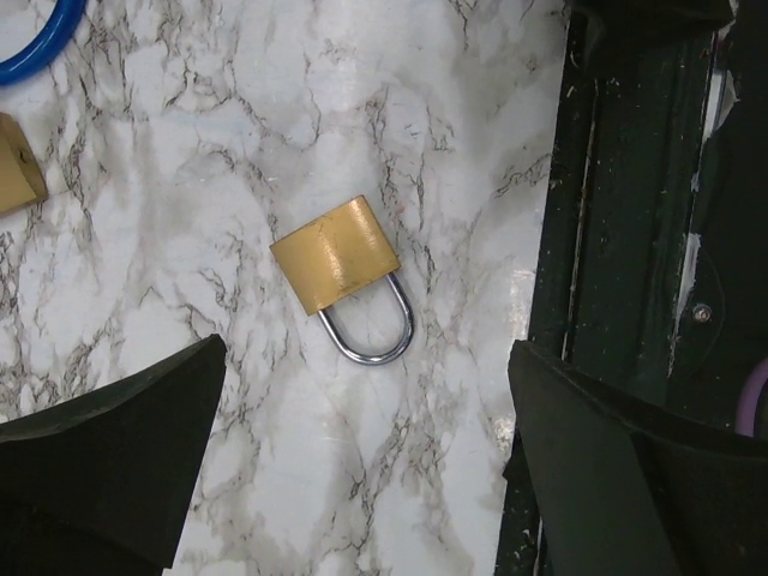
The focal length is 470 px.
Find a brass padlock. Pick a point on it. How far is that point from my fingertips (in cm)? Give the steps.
Where the fingertips would meet: at (367, 353), depth ≈ 14.9 cm
Brass padlock: at (340, 252), depth ≈ 28.5 cm
Ahead = object depth - fingertip depth = 28.5 - 14.9 = 13.6 cm
Right of the fingertips ≈ -2.2 cm
Down from the fingertips ≈ -4.4 cm
Total distance = √(ahead² + right² + down²) = √(13.6² + (-2.2)² + (-4.4)²) = 14.5 cm
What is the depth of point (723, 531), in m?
0.059
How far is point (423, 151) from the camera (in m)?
0.293
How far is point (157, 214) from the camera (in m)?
0.306
